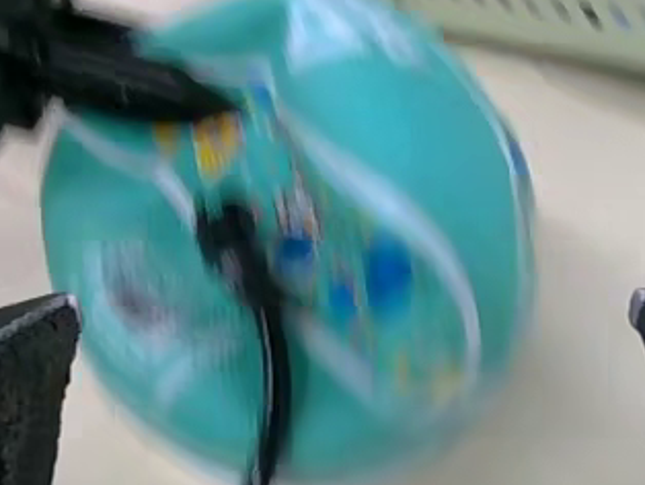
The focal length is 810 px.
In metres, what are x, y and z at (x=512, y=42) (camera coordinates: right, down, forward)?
(0.119, -0.126, 0.518)

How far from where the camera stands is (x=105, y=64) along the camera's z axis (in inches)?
10.51

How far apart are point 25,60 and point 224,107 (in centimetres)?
6.9

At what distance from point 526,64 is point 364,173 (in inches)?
13.47

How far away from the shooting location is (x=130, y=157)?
0.898 ft

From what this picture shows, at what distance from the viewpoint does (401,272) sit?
0.731 ft

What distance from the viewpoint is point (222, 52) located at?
0.261m

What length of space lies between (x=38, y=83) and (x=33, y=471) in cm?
21.5

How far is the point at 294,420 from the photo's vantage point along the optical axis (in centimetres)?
22.8

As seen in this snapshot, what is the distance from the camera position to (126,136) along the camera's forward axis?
0.908 ft

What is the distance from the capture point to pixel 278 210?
245mm

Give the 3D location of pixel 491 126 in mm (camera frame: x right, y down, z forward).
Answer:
(54, -37, 261)

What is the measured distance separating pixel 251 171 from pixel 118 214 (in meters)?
0.049

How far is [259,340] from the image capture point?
235 mm

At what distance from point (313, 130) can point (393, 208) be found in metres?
0.034

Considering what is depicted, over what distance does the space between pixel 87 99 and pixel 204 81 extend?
0.137 ft

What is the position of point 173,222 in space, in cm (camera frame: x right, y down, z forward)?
(-4.9, -0.6, 26.1)

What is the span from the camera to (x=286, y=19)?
0.818ft
